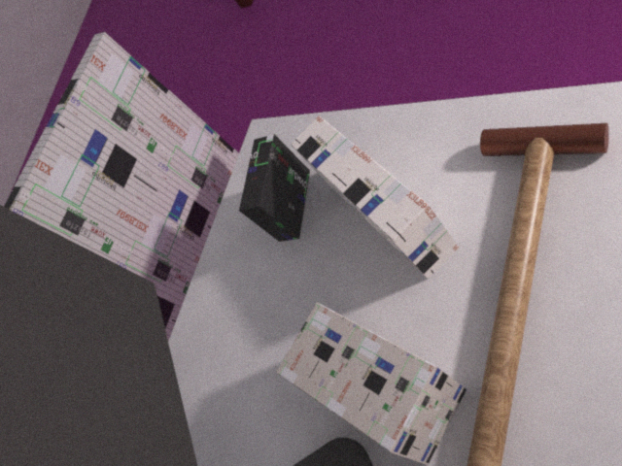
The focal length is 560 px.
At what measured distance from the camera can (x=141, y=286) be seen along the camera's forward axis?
0.507m

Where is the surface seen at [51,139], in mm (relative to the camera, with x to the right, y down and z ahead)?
(-298, -108, 651)

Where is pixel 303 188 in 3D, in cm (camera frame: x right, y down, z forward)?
(-0.8, -5.2, 65.1)

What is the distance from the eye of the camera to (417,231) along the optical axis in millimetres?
471

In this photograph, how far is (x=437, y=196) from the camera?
56.0 centimetres

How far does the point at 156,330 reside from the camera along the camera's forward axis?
0.483m

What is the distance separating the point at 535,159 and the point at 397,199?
0.442ft

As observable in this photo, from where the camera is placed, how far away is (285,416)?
21.23 inches

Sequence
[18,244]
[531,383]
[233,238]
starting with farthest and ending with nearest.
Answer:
[233,238] → [531,383] → [18,244]

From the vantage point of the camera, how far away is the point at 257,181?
23.29 inches

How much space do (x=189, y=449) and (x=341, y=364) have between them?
5.14 inches

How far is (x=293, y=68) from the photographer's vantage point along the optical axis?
1.880 metres

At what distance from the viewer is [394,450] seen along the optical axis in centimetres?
39.5

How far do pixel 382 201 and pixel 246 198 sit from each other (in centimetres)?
16.7

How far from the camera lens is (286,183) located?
0.620 meters

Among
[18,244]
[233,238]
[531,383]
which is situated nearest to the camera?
[18,244]

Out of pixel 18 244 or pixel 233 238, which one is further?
pixel 233 238

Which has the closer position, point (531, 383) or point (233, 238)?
point (531, 383)

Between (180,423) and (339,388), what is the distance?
0.408 ft

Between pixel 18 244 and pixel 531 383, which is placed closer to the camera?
pixel 18 244

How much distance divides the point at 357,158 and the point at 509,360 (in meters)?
0.223

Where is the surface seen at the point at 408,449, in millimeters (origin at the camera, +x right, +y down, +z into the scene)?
(73, 161, 412)

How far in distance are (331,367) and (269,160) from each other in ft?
0.811
